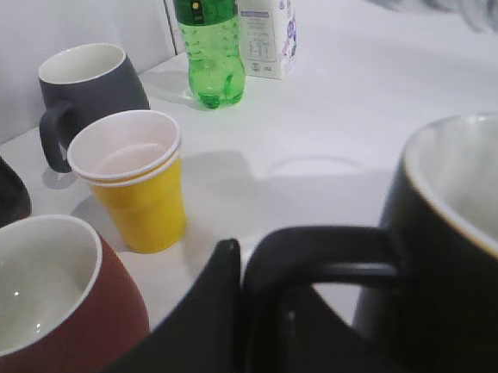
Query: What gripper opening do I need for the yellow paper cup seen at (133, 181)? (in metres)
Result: 0.060 m
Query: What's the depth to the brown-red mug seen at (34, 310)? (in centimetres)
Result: 24.6 cm
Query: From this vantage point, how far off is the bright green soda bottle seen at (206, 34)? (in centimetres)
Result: 42.8 cm
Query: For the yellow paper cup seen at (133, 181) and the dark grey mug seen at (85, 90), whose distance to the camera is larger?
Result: The dark grey mug
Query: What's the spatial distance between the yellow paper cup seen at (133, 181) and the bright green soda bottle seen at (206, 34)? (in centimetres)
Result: 22.2 cm
